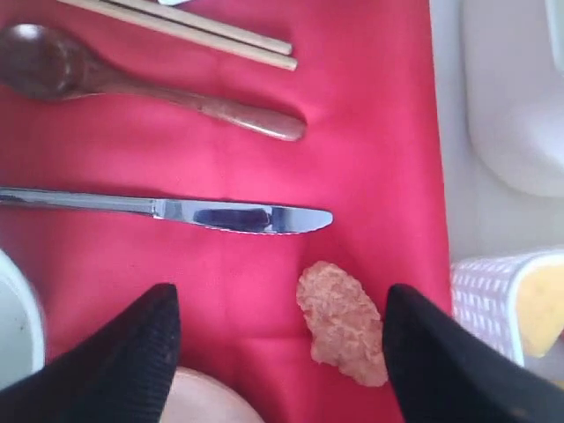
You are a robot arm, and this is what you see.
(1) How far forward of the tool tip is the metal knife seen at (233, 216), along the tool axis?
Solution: 12.8 centimetres along the approach axis.
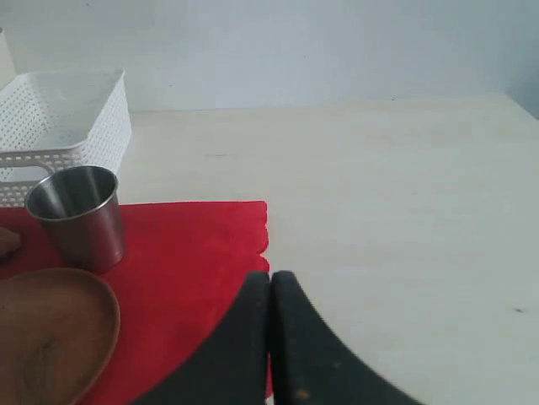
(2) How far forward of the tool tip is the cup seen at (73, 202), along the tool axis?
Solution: 27.8 centimetres along the approach axis.
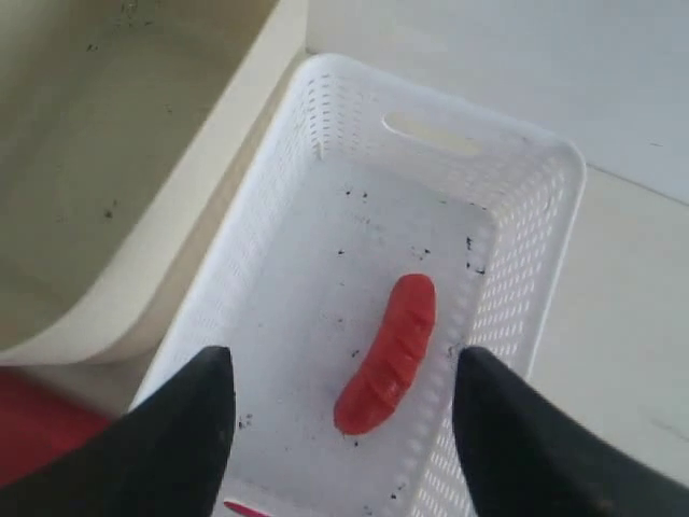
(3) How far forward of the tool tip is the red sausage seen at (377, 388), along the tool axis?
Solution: 13.4 centimetres along the approach axis.
